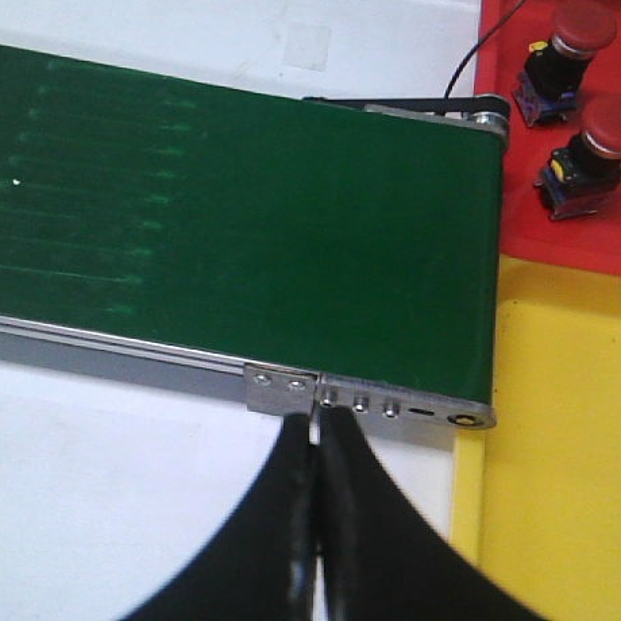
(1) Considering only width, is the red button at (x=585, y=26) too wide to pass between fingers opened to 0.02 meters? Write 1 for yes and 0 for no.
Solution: 1
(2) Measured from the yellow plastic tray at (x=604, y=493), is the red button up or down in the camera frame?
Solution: up
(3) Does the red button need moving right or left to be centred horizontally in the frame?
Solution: left
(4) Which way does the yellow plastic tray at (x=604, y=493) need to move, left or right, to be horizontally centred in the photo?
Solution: left
